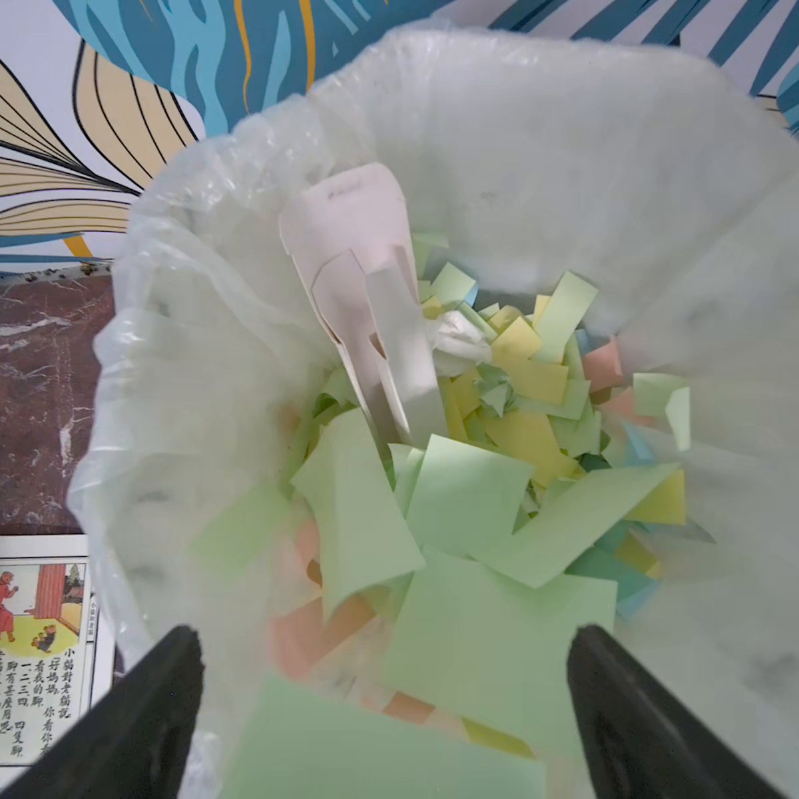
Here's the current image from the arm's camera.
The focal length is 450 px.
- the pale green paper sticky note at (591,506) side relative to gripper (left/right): right
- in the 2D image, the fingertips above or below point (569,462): below
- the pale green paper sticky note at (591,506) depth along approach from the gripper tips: 8.1 cm
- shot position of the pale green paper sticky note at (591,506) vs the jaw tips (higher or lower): higher
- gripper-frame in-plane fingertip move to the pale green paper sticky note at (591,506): right 8.3 cm; down 3.1 cm
